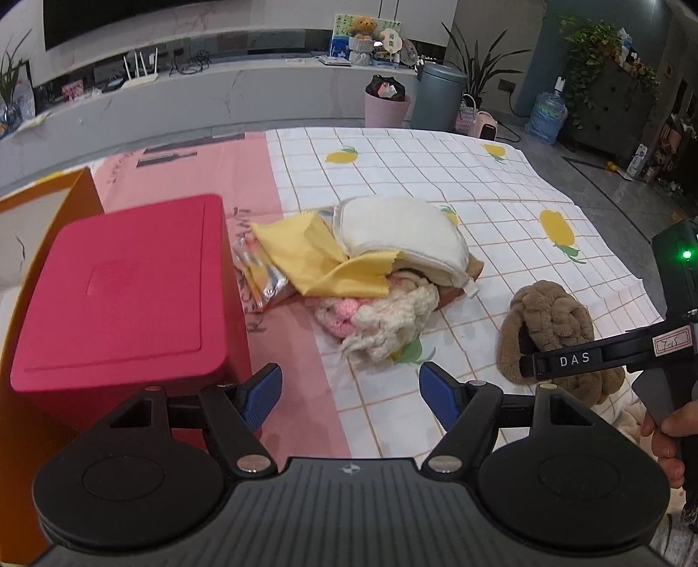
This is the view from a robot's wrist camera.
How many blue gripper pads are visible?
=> There are two blue gripper pads.
So how far away from us is the point at x=458, y=117 in this picture? No need to be exact. Write numbers in words.
=> one hundred fifty-five centimetres
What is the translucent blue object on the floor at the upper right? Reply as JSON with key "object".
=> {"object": "water jug"}
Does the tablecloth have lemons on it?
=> Yes, it has lemons.
